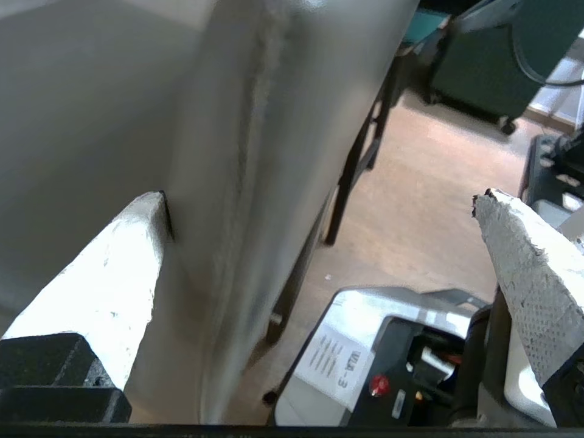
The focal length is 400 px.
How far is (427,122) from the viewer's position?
1.73 metres

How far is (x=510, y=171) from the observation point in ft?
5.64

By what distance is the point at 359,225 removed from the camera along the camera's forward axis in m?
1.21

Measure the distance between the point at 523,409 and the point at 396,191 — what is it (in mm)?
1090

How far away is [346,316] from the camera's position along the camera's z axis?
0.69 m

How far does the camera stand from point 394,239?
1215 millimetres

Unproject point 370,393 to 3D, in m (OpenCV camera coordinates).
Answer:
(0.119, 0.266, 0.597)

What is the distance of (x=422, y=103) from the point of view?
1.82m

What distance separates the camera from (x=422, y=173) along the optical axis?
147.7cm

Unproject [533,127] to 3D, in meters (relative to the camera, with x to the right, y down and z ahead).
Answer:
(1.204, -0.457, 1.969)

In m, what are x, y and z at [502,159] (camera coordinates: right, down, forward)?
(0.930, -0.266, 1.754)

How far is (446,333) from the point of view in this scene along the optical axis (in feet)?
2.17

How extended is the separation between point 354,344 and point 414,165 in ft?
3.30

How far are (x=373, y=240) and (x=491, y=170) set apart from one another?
0.81m

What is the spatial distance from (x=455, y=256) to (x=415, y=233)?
0.15 m

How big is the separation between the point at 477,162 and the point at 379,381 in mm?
1328

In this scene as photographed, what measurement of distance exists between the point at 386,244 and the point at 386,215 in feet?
0.41

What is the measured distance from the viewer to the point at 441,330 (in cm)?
66.3
